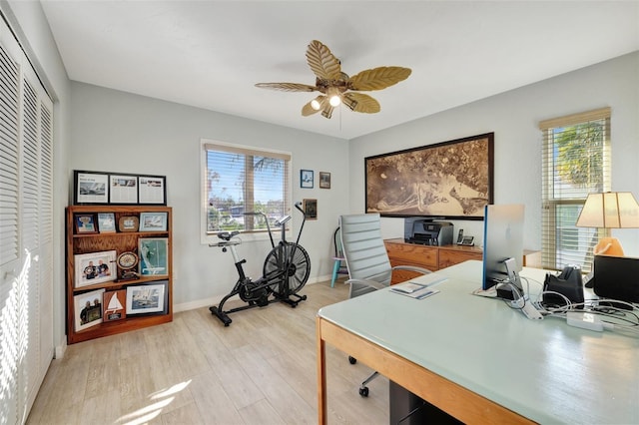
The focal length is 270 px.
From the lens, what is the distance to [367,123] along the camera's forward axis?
390 centimetres

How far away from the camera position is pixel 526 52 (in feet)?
6.98

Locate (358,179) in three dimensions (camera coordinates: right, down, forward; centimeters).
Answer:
(69, -59, 468)

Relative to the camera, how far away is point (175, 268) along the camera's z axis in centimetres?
309

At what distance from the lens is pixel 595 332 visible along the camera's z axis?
0.94 m

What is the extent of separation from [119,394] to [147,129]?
2.49 m

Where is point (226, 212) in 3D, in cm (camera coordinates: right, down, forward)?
(-121, 1, 347)

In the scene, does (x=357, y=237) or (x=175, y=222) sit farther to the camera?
(x=175, y=222)

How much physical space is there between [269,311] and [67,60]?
2.99 metres

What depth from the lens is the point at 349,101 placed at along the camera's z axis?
2293mm

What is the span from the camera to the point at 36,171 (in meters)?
1.71

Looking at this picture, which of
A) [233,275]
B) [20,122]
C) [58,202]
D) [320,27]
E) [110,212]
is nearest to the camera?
[20,122]

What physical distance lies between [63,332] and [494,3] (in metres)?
4.03

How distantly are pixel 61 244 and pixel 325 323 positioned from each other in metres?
2.49

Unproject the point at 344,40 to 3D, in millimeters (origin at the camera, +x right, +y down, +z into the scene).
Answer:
(187, -1266, 1961)

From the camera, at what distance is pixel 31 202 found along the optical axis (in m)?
1.62

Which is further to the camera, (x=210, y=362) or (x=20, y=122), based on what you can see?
(x=210, y=362)

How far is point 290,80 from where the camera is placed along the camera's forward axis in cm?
257

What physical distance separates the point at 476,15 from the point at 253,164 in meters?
2.84

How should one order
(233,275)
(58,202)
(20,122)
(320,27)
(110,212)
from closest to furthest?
(20,122) → (320,27) → (58,202) → (110,212) → (233,275)

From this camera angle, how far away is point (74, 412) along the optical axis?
62.4 inches

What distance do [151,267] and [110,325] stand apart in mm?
606

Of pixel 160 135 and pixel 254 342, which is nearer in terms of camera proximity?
pixel 254 342
